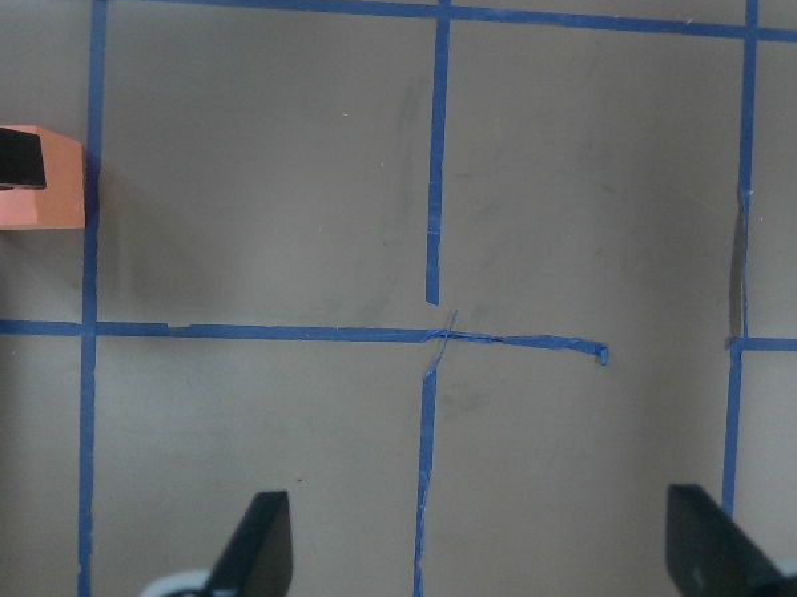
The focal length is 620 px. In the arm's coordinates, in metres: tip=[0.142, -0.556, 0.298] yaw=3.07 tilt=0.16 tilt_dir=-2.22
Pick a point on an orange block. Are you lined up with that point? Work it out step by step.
Orange block: at (51, 208)
Where the gripper would land: (414, 369)
Error right in the image ≈ -0.232 m
Error up in the image ≈ 0.116 m
Image right, in the arm's axes = (cos(yaw), sin(yaw)) = (cos(3.07), sin(3.07)) = (-0.997, 0.072)
Image up, in the arm's axes = (-sin(yaw), cos(yaw)) = (-0.072, -0.997)
Move = error right * image right + error up * image up = -0.232 * (-0.997, 0.072) + 0.116 * (-0.072, -0.997) = (0.223, -0.132) m
Goal = tip + move = (0.142, -0.556) + (0.223, -0.132) = (0.365, -0.688) m
Distance to move = sqrt(0.223^2 + (-0.132)^2) = 0.259 m
Lined up (within 0.02 m)? 0.259 >= 0.02, so no
